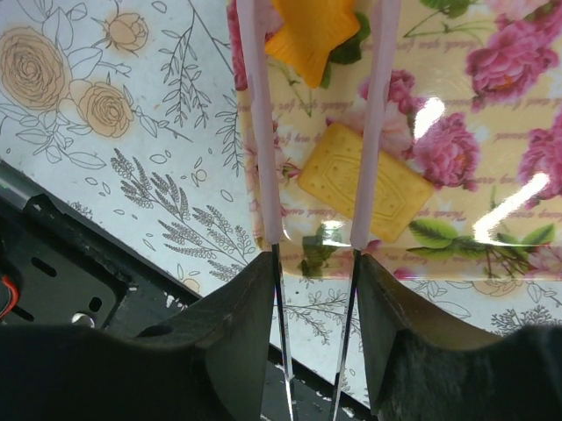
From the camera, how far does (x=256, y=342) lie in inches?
3.90

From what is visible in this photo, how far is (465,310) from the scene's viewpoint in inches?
7.63

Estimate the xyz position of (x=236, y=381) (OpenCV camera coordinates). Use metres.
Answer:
(-0.009, 0.034, 0.077)

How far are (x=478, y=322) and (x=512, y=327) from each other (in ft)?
0.06

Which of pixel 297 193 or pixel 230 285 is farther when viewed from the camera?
pixel 297 193

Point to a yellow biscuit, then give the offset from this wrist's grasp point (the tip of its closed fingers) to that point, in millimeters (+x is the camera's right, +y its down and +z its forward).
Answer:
(394, 195), offset (38, -27, 21)

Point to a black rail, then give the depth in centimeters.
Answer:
(166, 291), 22.9 centimeters

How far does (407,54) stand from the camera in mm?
156

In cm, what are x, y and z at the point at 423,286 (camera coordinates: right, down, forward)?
(7.6, 4.0, 19.5)

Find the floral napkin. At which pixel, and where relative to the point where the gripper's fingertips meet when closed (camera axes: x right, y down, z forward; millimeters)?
(548, 132), offset (102, -54, 5)

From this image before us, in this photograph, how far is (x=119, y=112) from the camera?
198mm

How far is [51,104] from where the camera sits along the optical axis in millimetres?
205

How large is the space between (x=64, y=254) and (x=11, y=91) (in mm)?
89

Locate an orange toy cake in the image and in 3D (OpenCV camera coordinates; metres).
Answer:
(311, 31), at (0.012, -0.071, 0.150)

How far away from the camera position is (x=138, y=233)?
22.0 centimetres

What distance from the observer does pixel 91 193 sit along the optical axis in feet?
0.71

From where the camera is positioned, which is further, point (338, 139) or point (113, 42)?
point (113, 42)

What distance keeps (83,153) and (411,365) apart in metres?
0.20

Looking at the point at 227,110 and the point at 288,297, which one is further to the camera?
the point at 288,297

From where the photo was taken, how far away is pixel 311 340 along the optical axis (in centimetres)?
22.0

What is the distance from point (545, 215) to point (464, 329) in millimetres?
132
